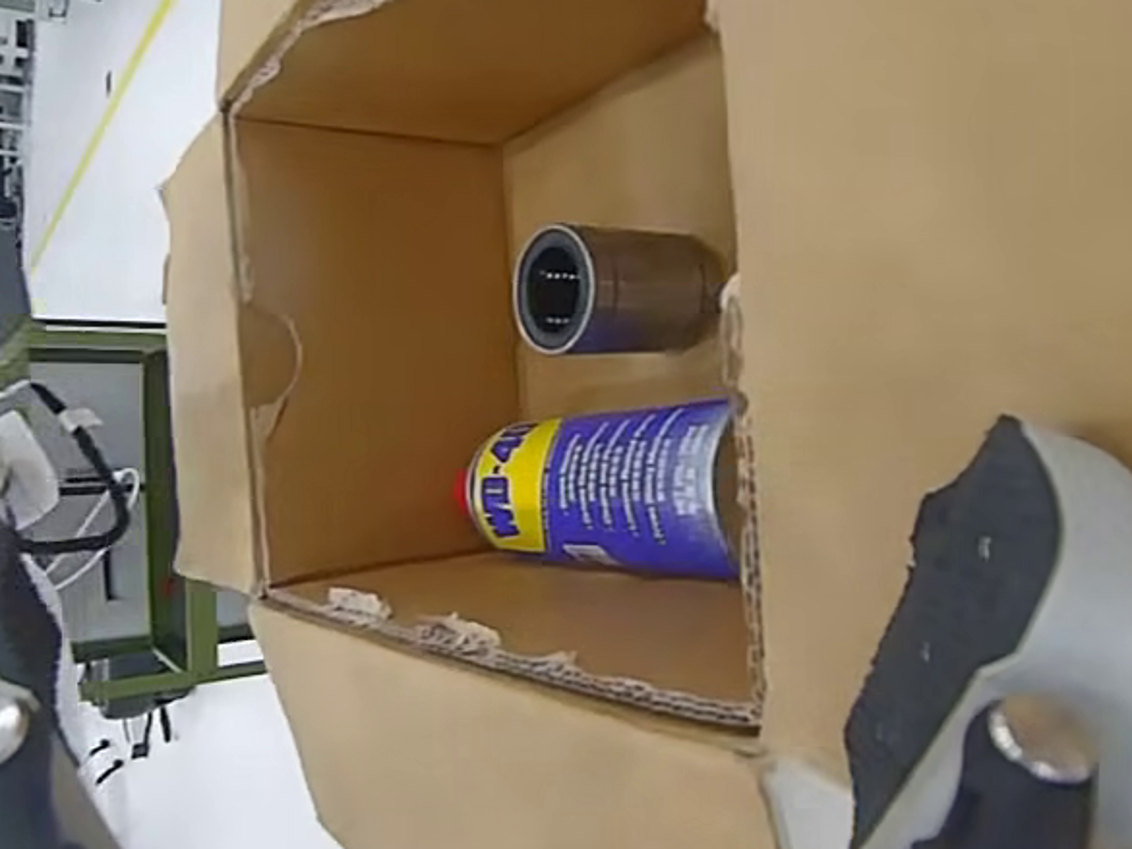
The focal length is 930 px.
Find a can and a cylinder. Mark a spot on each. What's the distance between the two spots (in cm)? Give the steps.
Can: pixel (641, 492), depth ≈ 33.1 cm
Cylinder: pixel (589, 287), depth ≈ 34.1 cm
Offset in the image plane ≈ 7.7 cm
Depth offset = 34.1 - 33.1 = 1.0 cm
Straight-line distance = √(offset in the image plane² + depth offset²) = √(7.7² + 1.0²) = 7.8 cm
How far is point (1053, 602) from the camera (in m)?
0.076
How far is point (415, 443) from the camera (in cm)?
46.5
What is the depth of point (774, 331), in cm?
16.8
